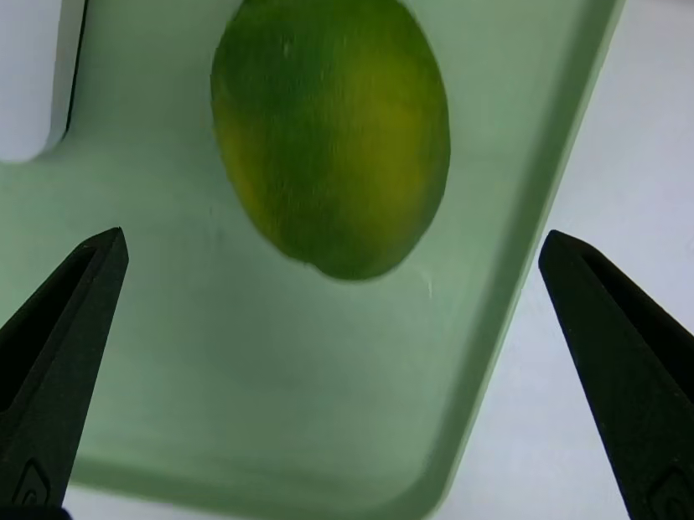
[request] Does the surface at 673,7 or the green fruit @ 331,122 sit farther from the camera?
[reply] The surface at 673,7 is the more distant one.
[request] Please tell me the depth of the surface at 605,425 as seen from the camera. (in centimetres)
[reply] Somewhere near 9.7 cm.
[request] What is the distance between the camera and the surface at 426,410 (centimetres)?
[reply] Looks like 22.5 cm.
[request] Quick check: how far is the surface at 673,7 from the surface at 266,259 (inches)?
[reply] Looks like 6.3 in.
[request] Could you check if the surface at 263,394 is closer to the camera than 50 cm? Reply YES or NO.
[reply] YES
